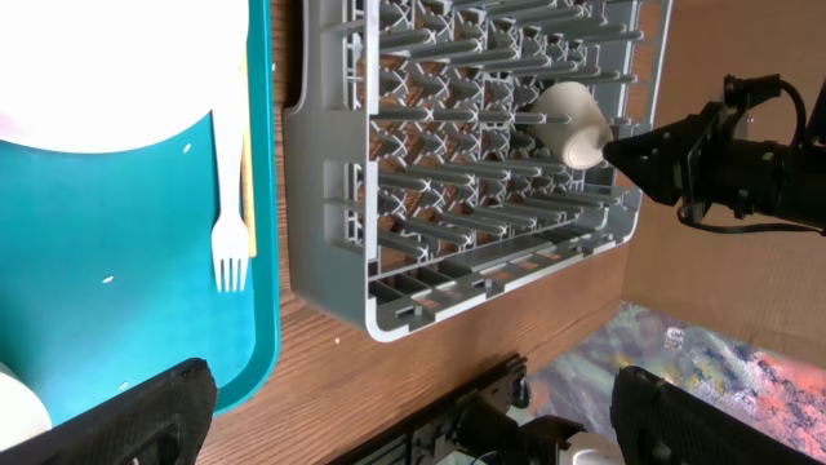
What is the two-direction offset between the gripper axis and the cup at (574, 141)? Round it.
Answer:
right by 17 cm / down by 4 cm
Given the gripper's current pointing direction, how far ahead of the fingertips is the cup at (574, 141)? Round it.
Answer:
38 cm
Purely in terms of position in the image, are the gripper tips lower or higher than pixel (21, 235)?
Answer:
lower
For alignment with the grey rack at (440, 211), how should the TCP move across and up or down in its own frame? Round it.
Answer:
right by 3 cm / down by 10 cm
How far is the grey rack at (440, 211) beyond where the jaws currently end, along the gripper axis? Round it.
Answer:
34 cm
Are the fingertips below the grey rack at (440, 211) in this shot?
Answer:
yes
